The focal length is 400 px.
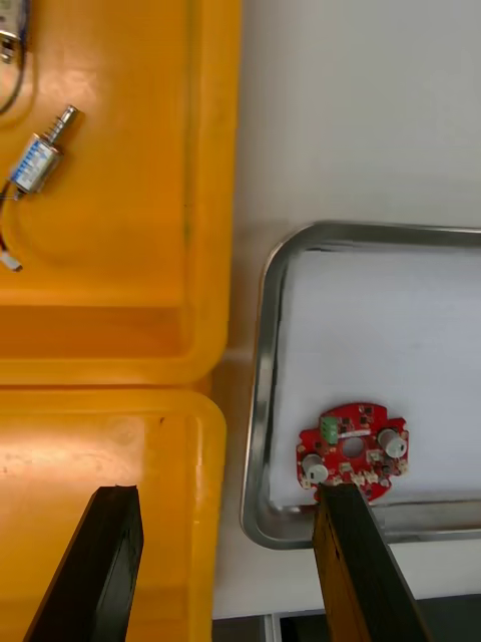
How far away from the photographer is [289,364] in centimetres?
28.4

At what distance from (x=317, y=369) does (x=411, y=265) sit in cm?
9.8

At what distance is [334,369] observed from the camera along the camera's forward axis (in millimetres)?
290

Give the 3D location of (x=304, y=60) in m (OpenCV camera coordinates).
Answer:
(0.042, -0.144, 0.225)

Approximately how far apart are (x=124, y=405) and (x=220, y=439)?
0.057m

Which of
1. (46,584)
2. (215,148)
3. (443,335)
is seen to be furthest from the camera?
(46,584)

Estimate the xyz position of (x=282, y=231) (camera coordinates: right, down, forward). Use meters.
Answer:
(0.033, -0.052, 0.255)

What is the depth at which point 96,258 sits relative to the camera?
0.805 ft

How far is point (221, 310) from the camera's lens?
7.76 inches

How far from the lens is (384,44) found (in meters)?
0.227

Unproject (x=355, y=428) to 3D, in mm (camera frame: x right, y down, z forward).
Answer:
(96, 91, 304)

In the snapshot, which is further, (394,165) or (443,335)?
(443,335)

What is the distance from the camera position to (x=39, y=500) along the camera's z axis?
11.83 inches

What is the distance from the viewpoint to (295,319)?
0.897 feet

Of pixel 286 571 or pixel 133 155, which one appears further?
pixel 286 571

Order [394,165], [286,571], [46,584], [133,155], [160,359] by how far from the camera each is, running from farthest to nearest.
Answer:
1. [286,571]
2. [46,584]
3. [394,165]
4. [133,155]
5. [160,359]

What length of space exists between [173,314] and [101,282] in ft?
0.164

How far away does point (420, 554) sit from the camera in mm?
380

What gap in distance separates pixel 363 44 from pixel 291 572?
42.0cm

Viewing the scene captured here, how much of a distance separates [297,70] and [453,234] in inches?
5.27

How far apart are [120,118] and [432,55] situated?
188 millimetres

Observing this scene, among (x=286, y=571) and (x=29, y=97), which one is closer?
(x=29, y=97)

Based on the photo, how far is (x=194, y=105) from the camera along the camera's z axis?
0.173 m
